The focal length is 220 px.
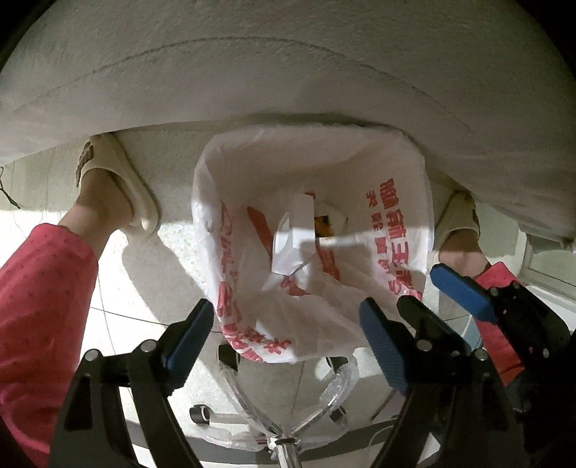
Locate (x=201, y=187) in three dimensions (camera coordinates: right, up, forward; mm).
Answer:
(-67, 43, 163)

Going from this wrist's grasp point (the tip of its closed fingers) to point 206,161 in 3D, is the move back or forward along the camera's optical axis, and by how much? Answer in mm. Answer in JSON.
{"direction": "forward", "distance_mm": 29}

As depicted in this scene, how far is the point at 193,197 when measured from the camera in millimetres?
164

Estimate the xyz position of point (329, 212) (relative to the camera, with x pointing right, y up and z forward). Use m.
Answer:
(0.075, 0.052, 0.378)

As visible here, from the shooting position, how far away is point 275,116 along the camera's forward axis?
15.5 centimetres

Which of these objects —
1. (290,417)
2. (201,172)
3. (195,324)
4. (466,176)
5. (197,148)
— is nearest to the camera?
(195,324)

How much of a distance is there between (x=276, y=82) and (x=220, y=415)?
708 mm

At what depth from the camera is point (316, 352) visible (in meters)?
0.208

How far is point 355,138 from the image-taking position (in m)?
0.182

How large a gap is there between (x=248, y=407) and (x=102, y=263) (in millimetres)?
425

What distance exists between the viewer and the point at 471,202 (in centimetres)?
42.5

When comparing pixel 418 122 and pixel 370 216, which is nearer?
pixel 418 122

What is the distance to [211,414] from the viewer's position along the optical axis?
1.491 feet

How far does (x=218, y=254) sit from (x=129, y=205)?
0.261 meters

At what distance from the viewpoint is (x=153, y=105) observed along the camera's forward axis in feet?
0.327

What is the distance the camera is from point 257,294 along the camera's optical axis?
0.288 meters

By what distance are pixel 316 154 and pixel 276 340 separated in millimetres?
201

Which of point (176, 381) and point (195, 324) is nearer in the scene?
point (176, 381)

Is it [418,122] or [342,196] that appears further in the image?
[342,196]

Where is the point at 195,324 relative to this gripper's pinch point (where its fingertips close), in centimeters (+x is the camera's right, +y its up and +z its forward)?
(-4.1, -0.3, -4.0)

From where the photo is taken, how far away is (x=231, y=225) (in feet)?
0.754

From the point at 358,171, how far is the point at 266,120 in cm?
17.0

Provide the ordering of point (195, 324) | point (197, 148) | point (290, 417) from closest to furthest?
1. point (195, 324)
2. point (197, 148)
3. point (290, 417)

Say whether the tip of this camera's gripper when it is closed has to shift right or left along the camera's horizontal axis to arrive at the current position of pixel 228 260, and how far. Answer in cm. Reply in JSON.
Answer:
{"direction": "left", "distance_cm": 5.5}

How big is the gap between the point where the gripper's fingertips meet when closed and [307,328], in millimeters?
119

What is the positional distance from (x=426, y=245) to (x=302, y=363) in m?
0.401

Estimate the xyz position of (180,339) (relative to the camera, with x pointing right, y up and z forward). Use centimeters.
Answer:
(-4.3, -4.0, 7.7)
